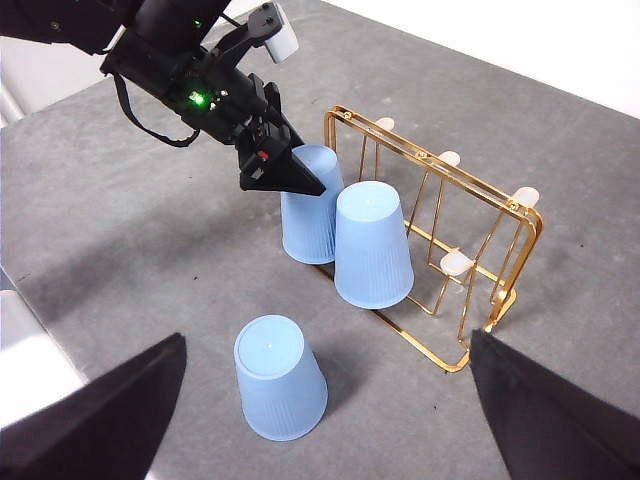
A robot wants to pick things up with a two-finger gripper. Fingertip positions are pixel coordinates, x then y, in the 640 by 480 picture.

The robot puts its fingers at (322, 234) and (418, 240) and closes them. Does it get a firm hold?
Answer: Yes

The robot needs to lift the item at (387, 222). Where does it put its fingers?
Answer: [[325, 232], [416, 235]]

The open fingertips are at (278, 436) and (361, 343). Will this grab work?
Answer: No

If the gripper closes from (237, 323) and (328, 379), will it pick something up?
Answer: Yes

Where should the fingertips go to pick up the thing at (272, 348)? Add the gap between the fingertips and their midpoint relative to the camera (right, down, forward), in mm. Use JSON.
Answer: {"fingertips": [[224, 384], [320, 346]], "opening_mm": 76, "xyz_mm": [-40, 95, 338]}

